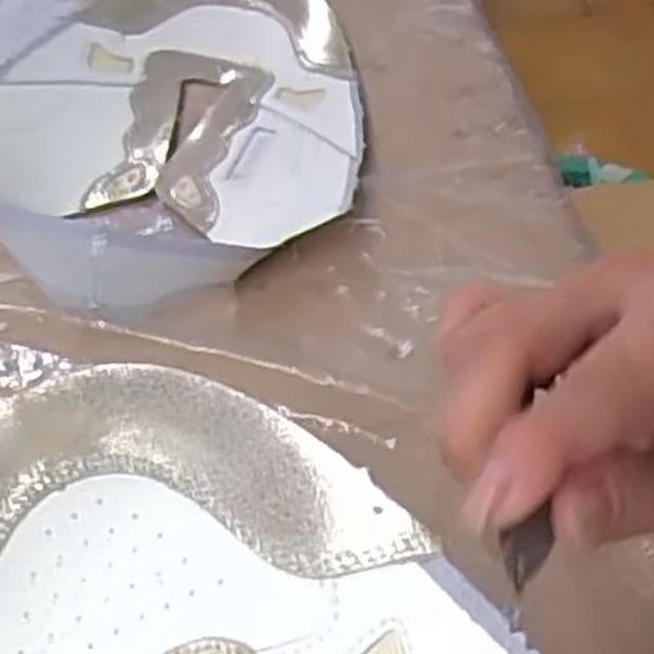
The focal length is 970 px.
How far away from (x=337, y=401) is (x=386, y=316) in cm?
4.6

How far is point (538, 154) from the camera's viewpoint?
43.5cm

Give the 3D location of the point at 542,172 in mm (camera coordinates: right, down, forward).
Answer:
(97, -69, 430)

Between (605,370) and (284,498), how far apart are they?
7.3cm

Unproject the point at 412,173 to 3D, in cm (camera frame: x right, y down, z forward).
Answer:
(3.8, -6.8, 42.5)

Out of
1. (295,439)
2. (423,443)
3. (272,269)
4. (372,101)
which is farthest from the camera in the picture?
(372,101)

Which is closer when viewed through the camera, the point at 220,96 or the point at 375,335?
the point at 375,335

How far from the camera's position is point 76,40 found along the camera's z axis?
458 mm

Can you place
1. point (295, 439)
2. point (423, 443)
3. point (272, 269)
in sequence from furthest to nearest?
point (272, 269), point (423, 443), point (295, 439)

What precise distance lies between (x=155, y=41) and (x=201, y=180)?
94mm

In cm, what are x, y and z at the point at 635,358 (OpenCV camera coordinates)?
(6.6, 0.7, 20.7)

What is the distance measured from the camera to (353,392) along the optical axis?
35.5cm

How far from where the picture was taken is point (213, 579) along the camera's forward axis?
0.203m

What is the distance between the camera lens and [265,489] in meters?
0.200

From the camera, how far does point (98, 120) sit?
0.445 metres

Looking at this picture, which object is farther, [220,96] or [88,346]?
[220,96]

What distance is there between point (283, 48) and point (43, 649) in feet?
1.107

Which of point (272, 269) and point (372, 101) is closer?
point (272, 269)

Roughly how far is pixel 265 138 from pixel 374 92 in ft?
0.198

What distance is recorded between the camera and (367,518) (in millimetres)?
192

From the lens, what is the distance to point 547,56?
5.215 feet

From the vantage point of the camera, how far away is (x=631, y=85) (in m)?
1.569

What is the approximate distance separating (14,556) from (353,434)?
0.154m
